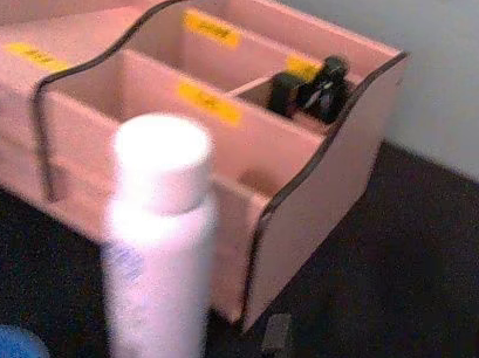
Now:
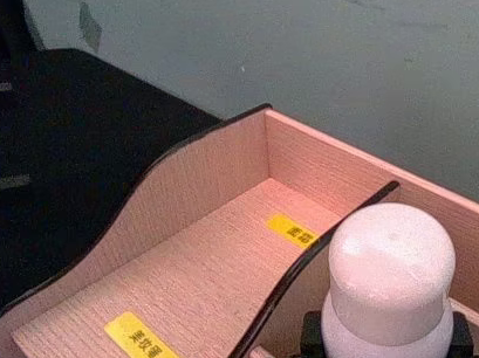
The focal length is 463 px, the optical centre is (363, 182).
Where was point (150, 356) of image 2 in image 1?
[44, 61]
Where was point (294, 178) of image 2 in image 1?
[150, 3]
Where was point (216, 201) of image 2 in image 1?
[87, 6]
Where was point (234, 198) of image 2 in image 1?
[102, 10]
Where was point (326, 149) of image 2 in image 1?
out of view
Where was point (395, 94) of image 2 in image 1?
out of view
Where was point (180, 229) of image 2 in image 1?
[59, 16]
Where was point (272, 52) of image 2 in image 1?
out of view
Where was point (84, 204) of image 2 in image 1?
out of view
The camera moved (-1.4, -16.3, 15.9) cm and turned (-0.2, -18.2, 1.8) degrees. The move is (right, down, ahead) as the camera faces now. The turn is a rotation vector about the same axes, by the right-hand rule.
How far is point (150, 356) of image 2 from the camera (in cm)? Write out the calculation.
Same point in image 1: (44, 61)
Lens distortion: small
Corrected for the turn = (44, 61) rotated by (0.2, 18.2, -1.8) degrees = (224, 83)
Parallax in y = 83 - 356 = -273 px
Pixels from centre = 83 - 182 = -99 px
Depth = (focal length · move down - pixels from centre · move ahead) / parallax = (463 · (-16.3) - (-99) · 15.9) / (-273) = (-7546.9 - (-1574.1)) / (-273) = -5972.8 / (-273) = 21.9 cm
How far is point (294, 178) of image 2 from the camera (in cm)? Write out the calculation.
Same point in image 1: (150, 3)
Lens distortion: small
Corrected for the turn = (150, 3) rotated by (0.2, 18.2, -1.8) degrees = (305, 21)
Parallax in y = 21 - 178 = -157 px
Pixels from centre = 21 - 182 = -161 px
Depth = (focal length · move down - pixels from centre · move ahead) / parallax = (463 · (-16.3) - (-161) · 15.9) / (-157) = (-7546.9 - (-2559.9)) / (-157) = -4987 / (-157) = 31.8 cm
